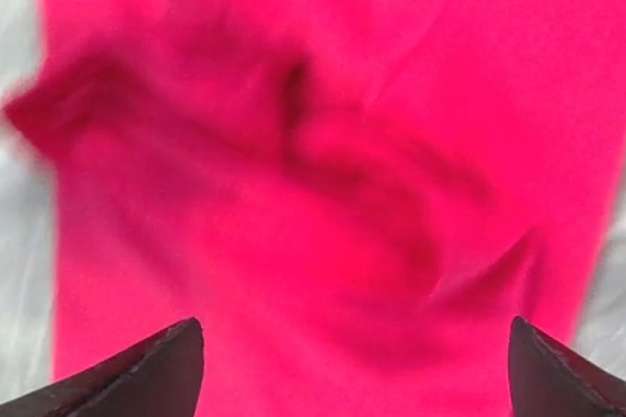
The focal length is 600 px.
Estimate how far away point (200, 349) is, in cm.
14.9
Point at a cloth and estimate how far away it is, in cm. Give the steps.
Position in the image: (333, 127)
Edges: (6, 105), (593, 262)
Size in pixels = √((593 - 6)² + (262 - 105)²) = 608 px
True size ≈ 22.7 cm
Distance from the camera = focal length × true size / size in pixels = 600 × 22.7 / 608 = 22.4 cm
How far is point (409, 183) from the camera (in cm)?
20.6
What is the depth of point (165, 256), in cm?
24.4
